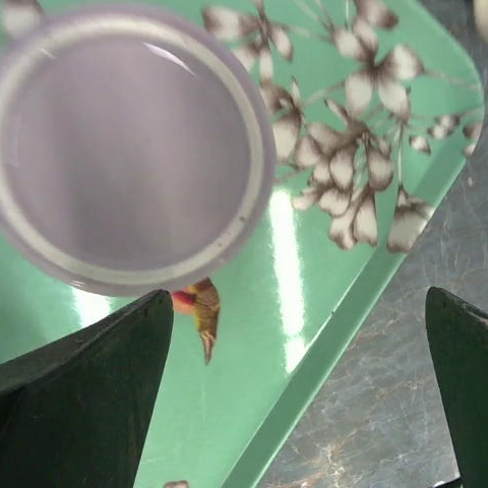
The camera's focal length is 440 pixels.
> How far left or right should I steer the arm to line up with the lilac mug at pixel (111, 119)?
Left 2.5 inches
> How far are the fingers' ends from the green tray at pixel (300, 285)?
4.7 inches
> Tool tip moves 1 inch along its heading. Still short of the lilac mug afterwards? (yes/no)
Yes
